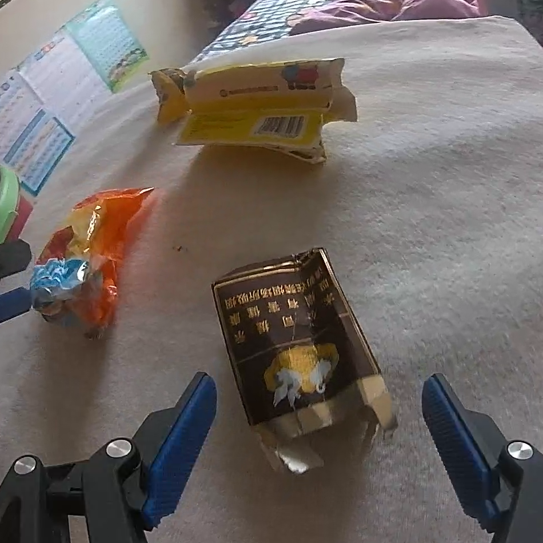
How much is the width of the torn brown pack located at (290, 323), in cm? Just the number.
5.1
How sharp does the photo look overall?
Slightly soft and grainy
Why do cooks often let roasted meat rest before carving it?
Resting helps the meat keep more of its juices when it is cut.
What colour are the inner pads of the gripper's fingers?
Blue
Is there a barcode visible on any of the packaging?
Yes, there is a barcode on the yellow packaging.
